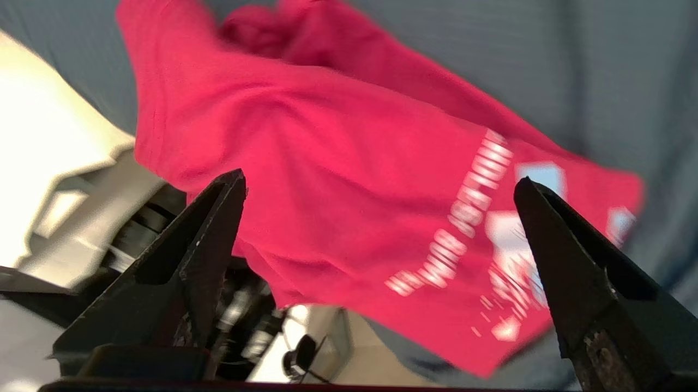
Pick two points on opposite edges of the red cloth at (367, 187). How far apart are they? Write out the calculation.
Physical span ~ 27.6 cm
Edges: (126, 46), (539, 289)
Span in the image = sqrt((539 - 126)**2 + (289 - 46)**2) = 479 px
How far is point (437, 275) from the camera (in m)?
0.20
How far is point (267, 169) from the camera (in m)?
0.18
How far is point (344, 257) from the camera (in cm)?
18.5
